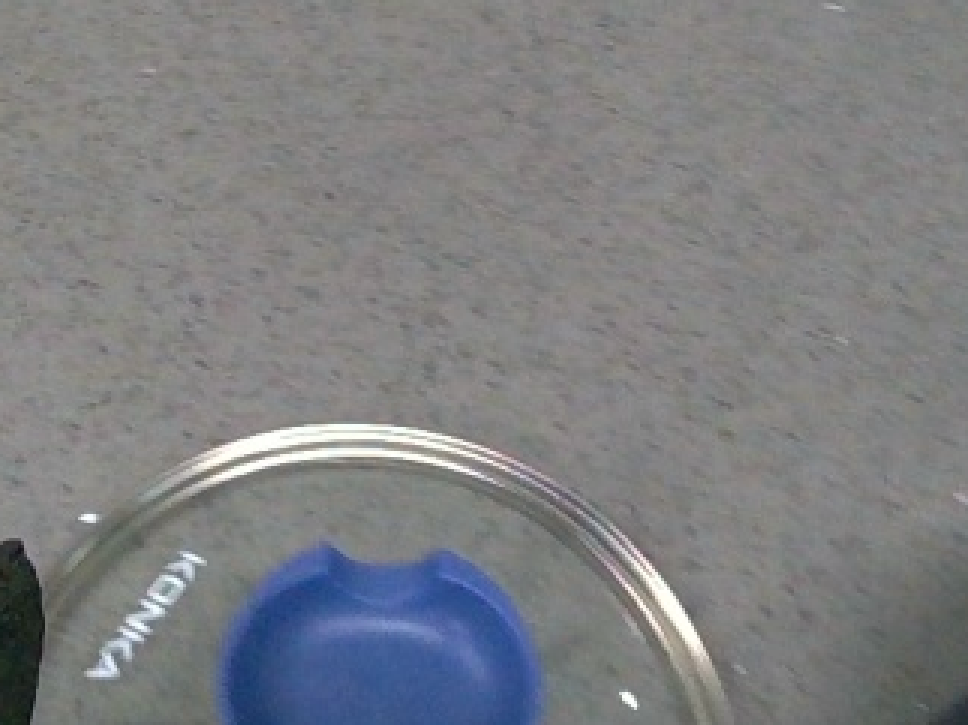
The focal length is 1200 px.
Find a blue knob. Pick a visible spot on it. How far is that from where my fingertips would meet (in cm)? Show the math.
Where the fingertips would meet: pixel (543, 592), depth ≈ 10.2 cm
Blue knob: pixel (380, 687), depth ≈ 23.1 cm
Ahead = object depth - fingertip depth = 23.1 - 10.2 = 12.9 cm
Right of the fingertips ≈ -1.8 cm
Down from the fingertips ≈ 4.2 cm
Straight-line distance = sqrt(ahead^2 + right^2 + down^2) = sqrt(12.9^2 + (-1.8)^2 + 4.2^2) = 13.7 cm
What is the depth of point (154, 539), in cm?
29.4
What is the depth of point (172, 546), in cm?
29.4
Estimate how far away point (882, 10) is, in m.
0.455
